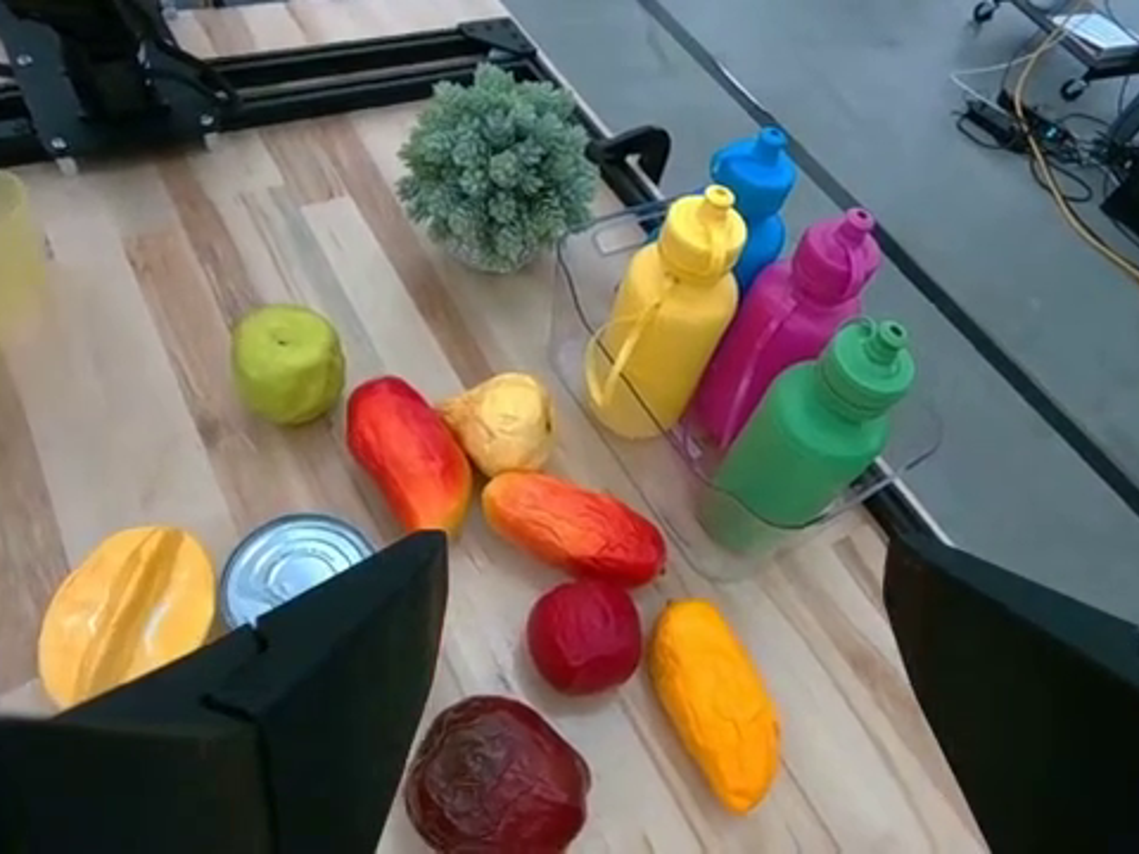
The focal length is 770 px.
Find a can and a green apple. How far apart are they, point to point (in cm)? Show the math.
Can: at (302, 546), depth ≈ 43.9 cm
Green apple: at (288, 347), depth ≈ 47.5 cm
Offset across the image ≈ 12.0 cm
Depth offset = 47.5 - 43.9 = 3.6 cm
Distance = √(offset across the image² + depth offset²) = √(12.0² + 3.6²) = 12.5 cm
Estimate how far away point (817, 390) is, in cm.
42.9
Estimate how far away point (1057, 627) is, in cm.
7.4
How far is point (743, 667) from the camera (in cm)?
44.4
